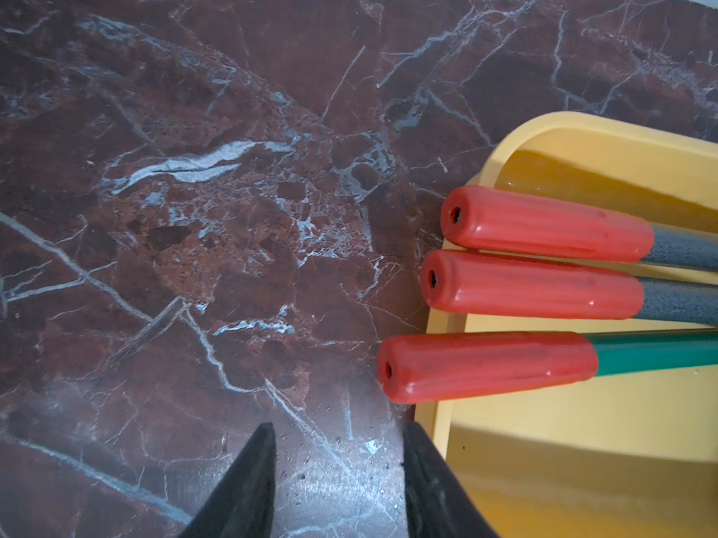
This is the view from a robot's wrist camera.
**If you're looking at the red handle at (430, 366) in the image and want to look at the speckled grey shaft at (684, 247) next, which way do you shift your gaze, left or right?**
right

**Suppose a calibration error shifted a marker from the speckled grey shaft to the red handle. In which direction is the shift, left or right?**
left

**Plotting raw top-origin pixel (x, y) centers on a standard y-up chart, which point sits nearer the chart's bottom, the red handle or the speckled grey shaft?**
the speckled grey shaft

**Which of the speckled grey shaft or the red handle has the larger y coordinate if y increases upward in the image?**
the speckled grey shaft

